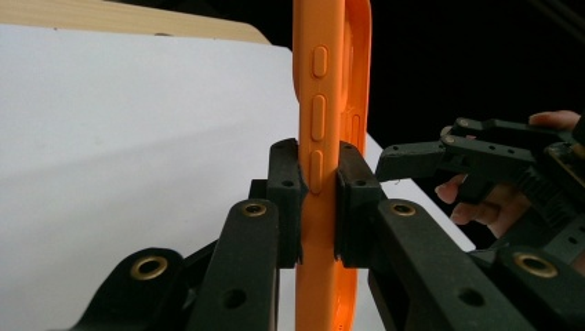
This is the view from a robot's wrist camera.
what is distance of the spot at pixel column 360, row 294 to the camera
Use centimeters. 29.8
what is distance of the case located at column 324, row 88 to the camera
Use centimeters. 8.6
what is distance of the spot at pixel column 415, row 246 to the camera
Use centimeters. 6.1
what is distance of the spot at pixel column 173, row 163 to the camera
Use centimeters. 27.1
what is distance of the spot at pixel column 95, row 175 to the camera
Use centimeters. 22.5
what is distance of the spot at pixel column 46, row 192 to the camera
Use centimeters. 19.9
